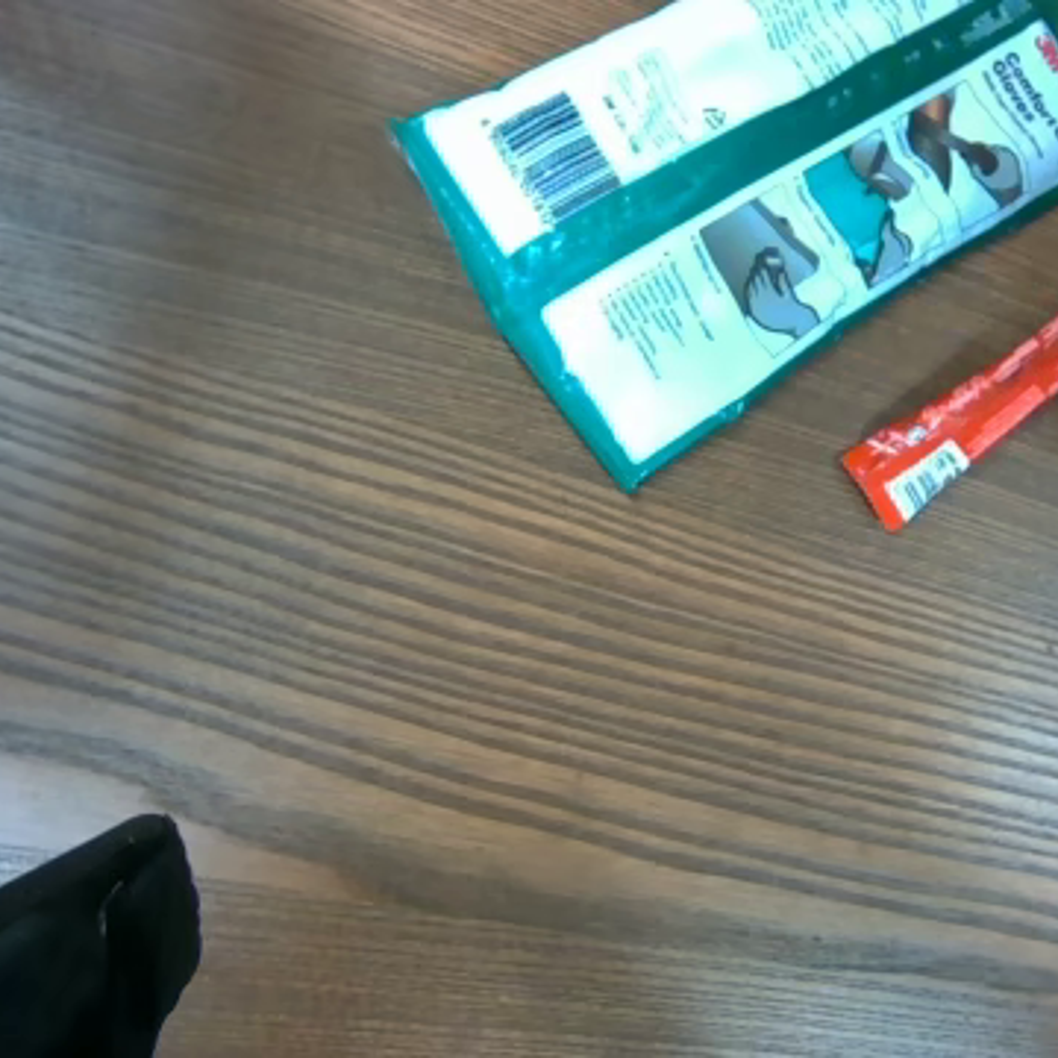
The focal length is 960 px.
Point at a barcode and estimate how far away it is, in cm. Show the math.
Position in the image: (559, 171)
Endpoints: (526, 111), (584, 207)
Apparent span = sqrt((584 - 526)^2 + (207 - 111)^2) = 112 px
Real span: about 3.6 cm
Distance from the camera = focal length * real span / apparent span = 960 * 3.6 / 112 = 30.9 cm
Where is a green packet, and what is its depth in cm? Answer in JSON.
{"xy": [730, 171], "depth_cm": 32.8}
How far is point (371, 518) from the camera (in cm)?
30.6
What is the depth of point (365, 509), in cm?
30.6
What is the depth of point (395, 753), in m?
0.305
